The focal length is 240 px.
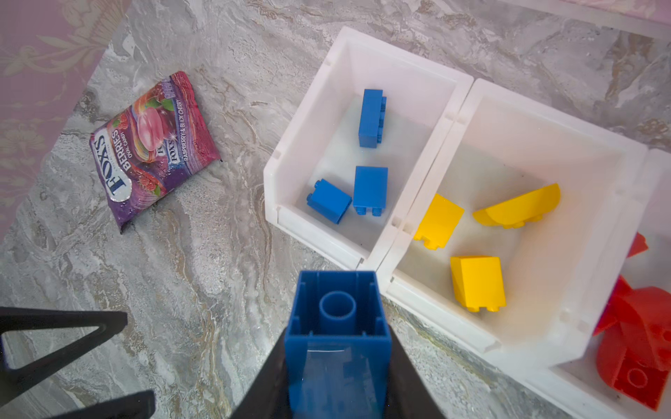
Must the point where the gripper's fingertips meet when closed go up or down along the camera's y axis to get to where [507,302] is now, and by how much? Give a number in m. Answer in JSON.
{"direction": "down", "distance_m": 0.029}

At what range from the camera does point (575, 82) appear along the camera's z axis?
249 mm

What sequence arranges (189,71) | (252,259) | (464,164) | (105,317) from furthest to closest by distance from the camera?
(189,71) → (252,259) → (464,164) → (105,317)

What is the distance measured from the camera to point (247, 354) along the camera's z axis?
25.9cm

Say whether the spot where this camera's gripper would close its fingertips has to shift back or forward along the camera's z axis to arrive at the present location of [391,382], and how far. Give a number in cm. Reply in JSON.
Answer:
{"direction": "back", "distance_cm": 2.5}

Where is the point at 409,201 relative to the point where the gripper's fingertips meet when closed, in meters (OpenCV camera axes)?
(0.055, -0.053, 0.083)

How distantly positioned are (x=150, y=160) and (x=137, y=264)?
0.123 metres

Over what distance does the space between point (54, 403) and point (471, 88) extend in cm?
55.0

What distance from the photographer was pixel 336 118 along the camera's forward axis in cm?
26.3

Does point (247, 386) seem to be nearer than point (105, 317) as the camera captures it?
No

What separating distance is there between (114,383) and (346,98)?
41.3 cm

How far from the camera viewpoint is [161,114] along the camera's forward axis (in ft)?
0.918

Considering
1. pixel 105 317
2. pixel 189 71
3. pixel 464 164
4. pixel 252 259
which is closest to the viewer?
pixel 105 317

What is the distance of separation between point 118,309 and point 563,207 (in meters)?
0.481

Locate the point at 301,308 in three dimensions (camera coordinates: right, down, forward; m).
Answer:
(-0.012, 0.034, 0.084)

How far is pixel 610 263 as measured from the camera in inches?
6.03

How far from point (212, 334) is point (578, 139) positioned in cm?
38.0

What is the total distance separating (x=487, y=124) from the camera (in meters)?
0.208

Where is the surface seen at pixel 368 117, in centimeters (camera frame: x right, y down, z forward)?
(3.3, -8.4, 24.1)

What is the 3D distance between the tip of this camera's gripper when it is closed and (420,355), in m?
0.184

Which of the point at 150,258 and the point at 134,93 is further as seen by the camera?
the point at 134,93

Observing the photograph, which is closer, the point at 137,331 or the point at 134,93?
the point at 137,331

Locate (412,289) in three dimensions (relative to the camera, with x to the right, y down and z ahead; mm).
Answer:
(65, 67, 200)

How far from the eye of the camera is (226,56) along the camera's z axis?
0.320m

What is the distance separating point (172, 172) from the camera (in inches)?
11.01

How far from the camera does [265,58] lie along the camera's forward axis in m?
0.311

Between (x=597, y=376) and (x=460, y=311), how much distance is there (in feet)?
0.446
